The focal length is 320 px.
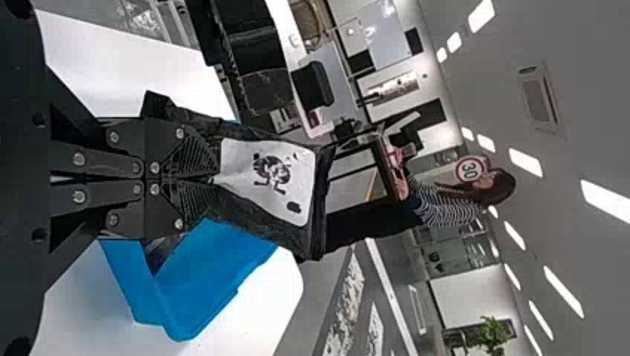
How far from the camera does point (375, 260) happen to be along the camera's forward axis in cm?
472.5

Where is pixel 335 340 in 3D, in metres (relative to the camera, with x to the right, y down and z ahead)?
(0.130, 1.366, 2.671)

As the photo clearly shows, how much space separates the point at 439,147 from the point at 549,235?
243.4cm

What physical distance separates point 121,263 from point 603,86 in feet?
12.02

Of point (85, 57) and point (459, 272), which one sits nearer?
point (85, 57)

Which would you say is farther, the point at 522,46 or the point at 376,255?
the point at 376,255

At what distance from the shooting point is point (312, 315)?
8.149 ft

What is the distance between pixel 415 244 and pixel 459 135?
2340 millimetres

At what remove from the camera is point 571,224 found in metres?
3.74

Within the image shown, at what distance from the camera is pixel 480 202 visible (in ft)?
6.01

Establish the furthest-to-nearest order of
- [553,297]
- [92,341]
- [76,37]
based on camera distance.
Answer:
[553,297] > [76,37] > [92,341]

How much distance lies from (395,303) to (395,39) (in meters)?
4.51

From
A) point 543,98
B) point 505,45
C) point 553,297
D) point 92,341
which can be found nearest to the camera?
point 92,341

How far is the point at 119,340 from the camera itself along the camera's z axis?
34.0 centimetres

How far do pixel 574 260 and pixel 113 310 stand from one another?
16.198 feet

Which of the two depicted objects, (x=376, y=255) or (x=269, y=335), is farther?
(x=376, y=255)

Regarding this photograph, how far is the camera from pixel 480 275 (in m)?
6.25

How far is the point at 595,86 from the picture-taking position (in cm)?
281.4

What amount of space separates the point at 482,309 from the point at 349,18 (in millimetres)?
6049

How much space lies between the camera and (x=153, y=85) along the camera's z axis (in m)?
0.51

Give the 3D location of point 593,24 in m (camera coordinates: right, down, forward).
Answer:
(2.268, -1.264, 2.652)

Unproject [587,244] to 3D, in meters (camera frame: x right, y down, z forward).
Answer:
(2.980, 0.749, 3.550)

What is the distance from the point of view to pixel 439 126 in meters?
6.11
